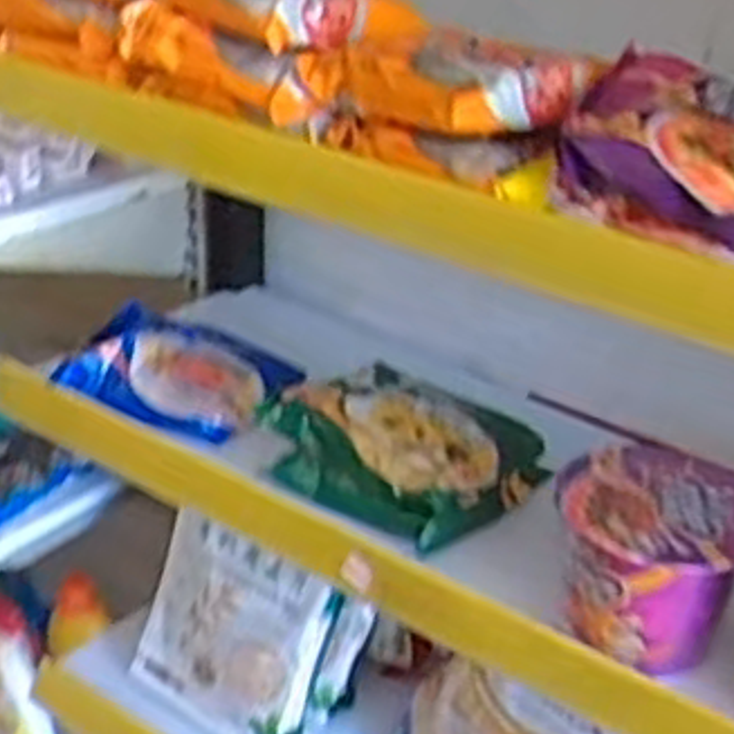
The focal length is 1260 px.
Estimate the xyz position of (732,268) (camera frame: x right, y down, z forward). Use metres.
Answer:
(0.183, -0.049, 0.625)

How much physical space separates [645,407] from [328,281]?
330mm

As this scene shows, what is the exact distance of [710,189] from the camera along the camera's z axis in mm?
629

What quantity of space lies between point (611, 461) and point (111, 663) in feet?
2.043

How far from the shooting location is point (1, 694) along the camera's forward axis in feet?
4.826

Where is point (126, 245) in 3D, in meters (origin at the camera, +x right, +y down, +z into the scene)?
(-0.227, -0.114, 1.207)

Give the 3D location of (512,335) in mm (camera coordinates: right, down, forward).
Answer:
(134, -29, 1150)

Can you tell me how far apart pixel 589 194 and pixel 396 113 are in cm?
13.3

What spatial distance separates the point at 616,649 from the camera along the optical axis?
0.786 meters

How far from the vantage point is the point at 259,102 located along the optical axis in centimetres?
78.3

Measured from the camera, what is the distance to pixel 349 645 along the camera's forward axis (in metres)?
1.196

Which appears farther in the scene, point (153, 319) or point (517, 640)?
point (153, 319)

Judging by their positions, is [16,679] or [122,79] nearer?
[122,79]

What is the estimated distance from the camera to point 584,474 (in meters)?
0.814

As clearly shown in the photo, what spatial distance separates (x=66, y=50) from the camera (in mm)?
873

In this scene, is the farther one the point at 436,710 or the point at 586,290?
the point at 436,710

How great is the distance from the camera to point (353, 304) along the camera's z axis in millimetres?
1226

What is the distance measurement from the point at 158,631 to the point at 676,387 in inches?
21.05

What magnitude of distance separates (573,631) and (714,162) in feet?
1.067

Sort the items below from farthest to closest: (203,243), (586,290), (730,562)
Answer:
(203,243), (730,562), (586,290)

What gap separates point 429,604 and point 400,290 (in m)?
0.428

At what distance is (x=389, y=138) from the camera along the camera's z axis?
0.740 m

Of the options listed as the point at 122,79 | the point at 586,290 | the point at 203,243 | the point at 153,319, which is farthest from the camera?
the point at 203,243
